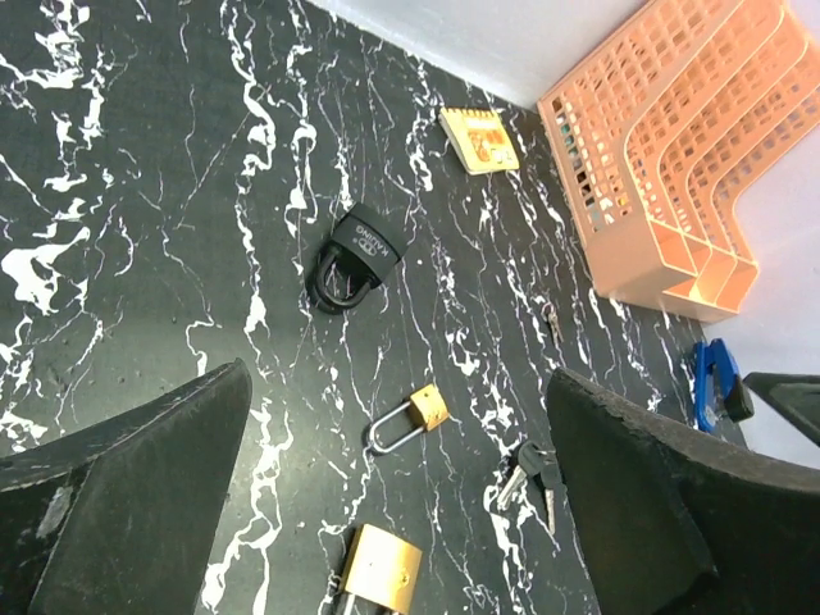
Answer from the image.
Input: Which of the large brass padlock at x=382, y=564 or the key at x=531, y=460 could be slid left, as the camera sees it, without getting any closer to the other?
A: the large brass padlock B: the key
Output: A
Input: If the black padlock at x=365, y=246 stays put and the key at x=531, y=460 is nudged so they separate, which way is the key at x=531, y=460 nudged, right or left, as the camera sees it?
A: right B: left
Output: A
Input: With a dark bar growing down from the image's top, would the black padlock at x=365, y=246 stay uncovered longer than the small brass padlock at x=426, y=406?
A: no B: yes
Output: A
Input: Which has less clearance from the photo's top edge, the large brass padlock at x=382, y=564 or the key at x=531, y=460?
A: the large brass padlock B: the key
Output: B
